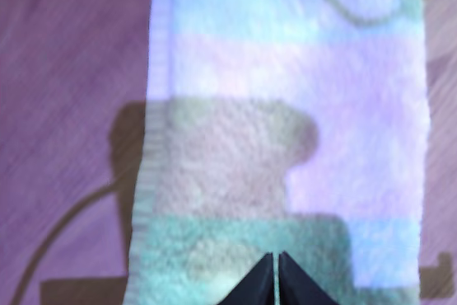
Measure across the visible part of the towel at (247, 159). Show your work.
Real size: about 12.8 cm
Edge pixels: (142, 159), (424, 159)
Apparent size = 424 - 142 = 282 px
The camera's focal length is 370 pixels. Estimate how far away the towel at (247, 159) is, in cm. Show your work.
Distance from the camera = focal length * real size / apparent size = 370 * 12.8 / 282 = 16.8 cm
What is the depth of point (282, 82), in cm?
16.5
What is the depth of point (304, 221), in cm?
15.3
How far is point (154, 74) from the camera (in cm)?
17.6
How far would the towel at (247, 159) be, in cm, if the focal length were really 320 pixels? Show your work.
Distance from the camera = focal length * real size / apparent size = 320 * 12.8 / 282 = 14.5 cm
